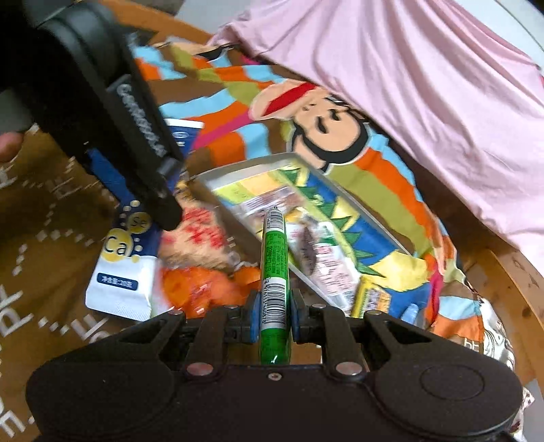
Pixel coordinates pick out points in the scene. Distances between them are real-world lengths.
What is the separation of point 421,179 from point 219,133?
0.578 meters

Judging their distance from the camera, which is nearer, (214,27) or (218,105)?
(218,105)

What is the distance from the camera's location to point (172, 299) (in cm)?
18.0

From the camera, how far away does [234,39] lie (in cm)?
65.8

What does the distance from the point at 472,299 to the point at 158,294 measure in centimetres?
54.5

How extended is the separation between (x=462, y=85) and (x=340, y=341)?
821mm

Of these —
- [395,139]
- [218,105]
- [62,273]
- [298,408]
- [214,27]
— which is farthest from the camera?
[214,27]

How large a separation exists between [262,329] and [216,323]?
0.044 m

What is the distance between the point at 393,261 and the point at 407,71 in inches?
23.19

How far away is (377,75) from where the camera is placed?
0.614 metres

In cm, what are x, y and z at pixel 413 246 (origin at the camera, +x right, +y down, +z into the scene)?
(30.8, 2.7, 50.5)

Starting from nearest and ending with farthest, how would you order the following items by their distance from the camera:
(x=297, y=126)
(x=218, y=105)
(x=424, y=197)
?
(x=218, y=105), (x=297, y=126), (x=424, y=197)

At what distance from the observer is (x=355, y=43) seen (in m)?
0.640

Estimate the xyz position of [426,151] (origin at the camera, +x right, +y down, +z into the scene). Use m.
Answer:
(0.405, -0.224, 0.568)

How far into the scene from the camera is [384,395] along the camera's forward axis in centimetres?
4.4

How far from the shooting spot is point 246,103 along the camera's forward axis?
50.0cm

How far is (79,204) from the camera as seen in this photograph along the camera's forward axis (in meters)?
0.172

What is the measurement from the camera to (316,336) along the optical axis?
0.299 ft

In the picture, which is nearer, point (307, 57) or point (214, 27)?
point (307, 57)

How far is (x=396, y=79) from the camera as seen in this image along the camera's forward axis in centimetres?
59.5

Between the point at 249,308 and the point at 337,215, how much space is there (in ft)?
1.248

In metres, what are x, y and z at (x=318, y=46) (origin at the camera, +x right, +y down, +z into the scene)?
(0.147, -0.631, 0.673)

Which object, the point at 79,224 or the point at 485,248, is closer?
the point at 79,224
